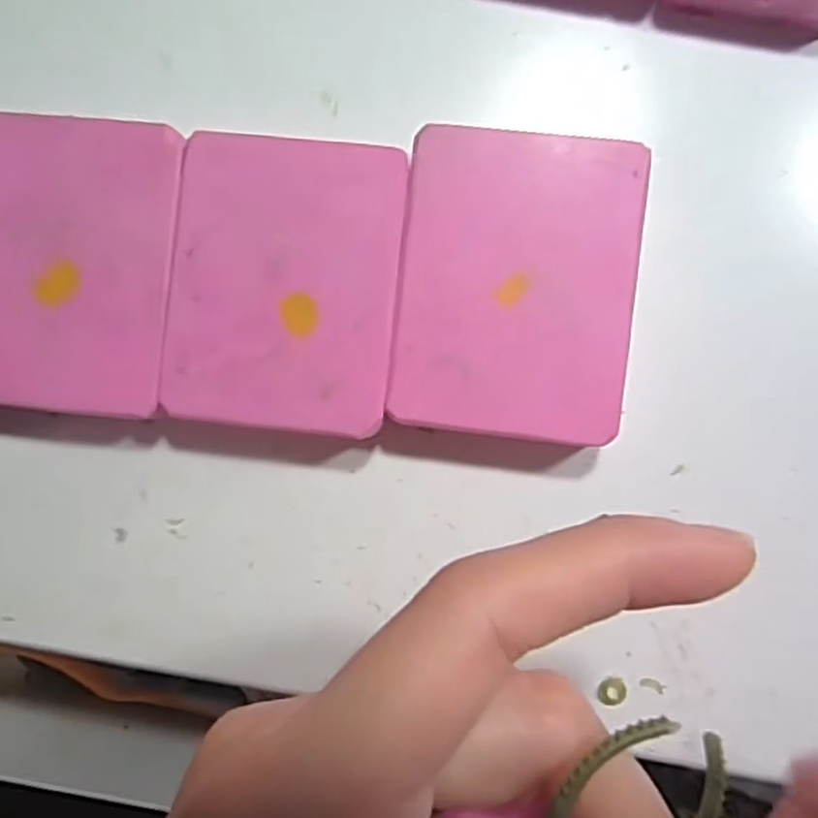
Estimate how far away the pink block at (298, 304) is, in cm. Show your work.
Edge pixels: (298, 139), (268, 428)
Real span ≈ 7.0 cm
Apparent span = √((298 - 268)² + (428 - 139)²) = 291 px
Focal length ≈ 730 px
Distance = focal length × real span / apparent span = 730 × 7.0 / 291 = 17.6 cm
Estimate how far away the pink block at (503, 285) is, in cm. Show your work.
Edge pixels: (535, 133), (501, 435)
Real span ≈ 7.2 cm
Apparent span = √((535 - 501)² + (435 - 133)²) = 304 px
Distance = focal length × real span / apparent span = 730 × 7.2 / 304 = 17.3 cm
